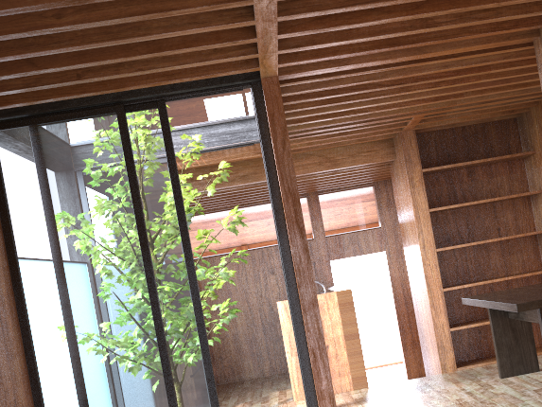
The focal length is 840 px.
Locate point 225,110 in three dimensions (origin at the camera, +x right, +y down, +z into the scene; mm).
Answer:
(-362, -757, 7036)

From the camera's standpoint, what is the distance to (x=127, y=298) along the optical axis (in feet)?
15.9

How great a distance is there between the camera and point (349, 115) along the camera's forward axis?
21.5 ft

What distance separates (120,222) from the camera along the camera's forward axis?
488cm

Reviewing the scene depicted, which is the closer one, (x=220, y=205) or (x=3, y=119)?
(x=3, y=119)

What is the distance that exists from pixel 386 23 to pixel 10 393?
2.73m

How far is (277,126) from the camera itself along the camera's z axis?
4882mm

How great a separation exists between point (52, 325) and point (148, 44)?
1.73 metres

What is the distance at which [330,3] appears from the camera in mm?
3826

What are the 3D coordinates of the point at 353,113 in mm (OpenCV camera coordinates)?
(639, -697, 6534)

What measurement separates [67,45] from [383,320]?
30.2 ft

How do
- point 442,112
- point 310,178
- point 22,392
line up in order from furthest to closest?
point 310,178
point 442,112
point 22,392

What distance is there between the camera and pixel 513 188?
8154mm

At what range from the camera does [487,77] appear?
19.6ft

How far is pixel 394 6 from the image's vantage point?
13.5 ft

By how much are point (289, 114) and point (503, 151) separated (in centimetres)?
290

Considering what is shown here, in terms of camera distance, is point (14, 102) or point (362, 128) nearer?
point (14, 102)

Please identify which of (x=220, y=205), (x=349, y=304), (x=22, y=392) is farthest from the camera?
(x=220, y=205)

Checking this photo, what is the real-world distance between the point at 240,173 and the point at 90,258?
3.51 metres

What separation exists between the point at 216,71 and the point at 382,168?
15.2 ft

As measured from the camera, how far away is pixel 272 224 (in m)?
10.3

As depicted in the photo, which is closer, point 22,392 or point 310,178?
point 22,392

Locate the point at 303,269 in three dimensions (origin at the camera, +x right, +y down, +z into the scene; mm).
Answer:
(184, 377, 4810)
